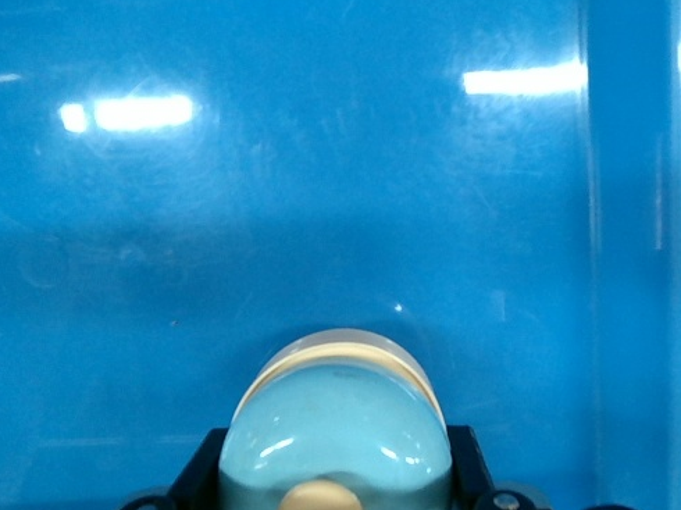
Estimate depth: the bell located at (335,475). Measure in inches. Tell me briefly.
From the viewpoint of this photo, the bell located at (335,475) is 4.6 inches away.
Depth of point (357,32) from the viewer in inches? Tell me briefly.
The z-distance from the camera to point (357,32) is 6.1 inches.
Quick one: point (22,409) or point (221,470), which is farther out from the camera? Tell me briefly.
Of point (221,470) and point (22,409), the one with the larger depth is point (22,409).
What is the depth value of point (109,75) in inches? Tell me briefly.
Looking through the camera, point (109,75) is about 6.6 inches away.
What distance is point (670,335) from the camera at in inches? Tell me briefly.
From the lens, point (670,335) is about 5.2 inches away.
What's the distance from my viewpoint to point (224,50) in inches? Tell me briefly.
The depth of point (224,50) is 6.3 inches.
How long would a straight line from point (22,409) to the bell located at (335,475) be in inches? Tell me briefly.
The bell located at (335,475) lies at a distance from point (22,409) of about 5.1 inches.
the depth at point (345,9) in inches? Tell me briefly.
Relative to the camera, point (345,9) sits at a depth of 6.1 inches.
